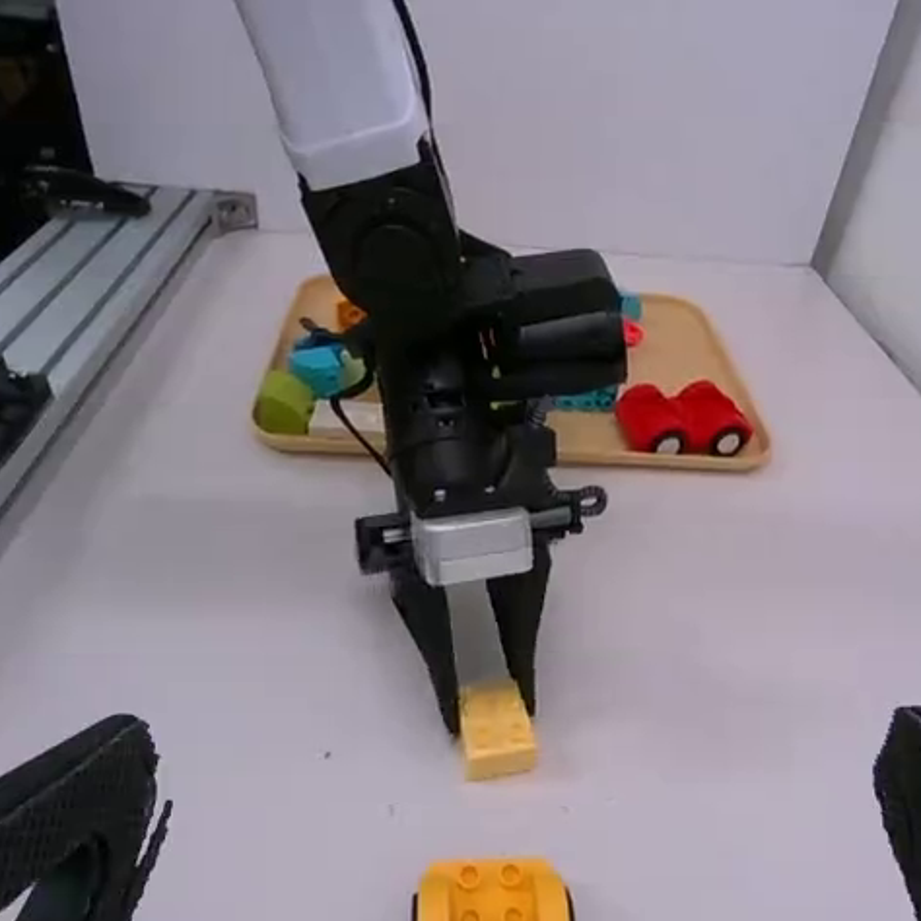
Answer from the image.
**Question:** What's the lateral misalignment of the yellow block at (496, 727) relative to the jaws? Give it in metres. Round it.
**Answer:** 0.01 metres to the left

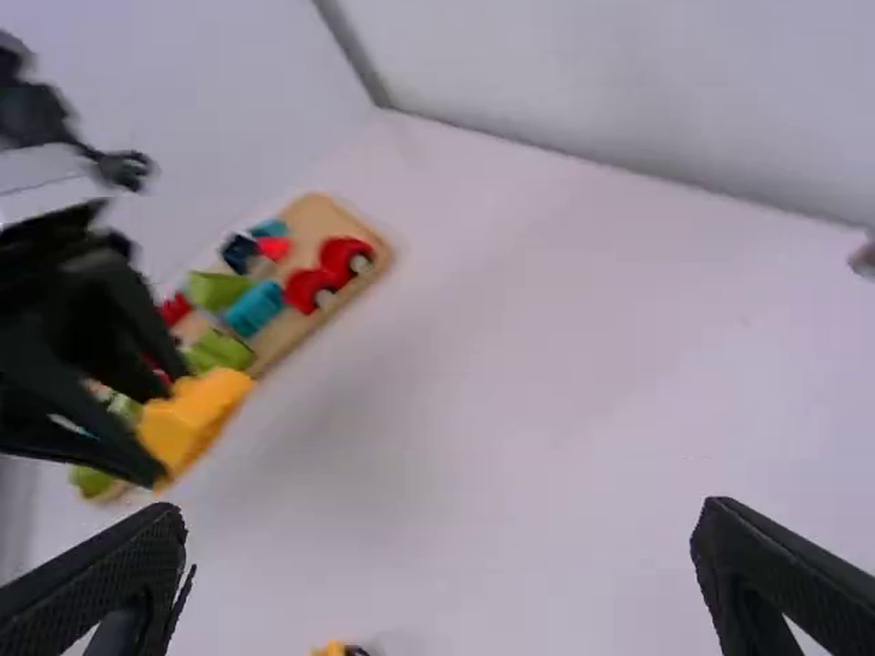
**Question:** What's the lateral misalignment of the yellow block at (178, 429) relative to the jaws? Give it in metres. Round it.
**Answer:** 0.10 metres to the left

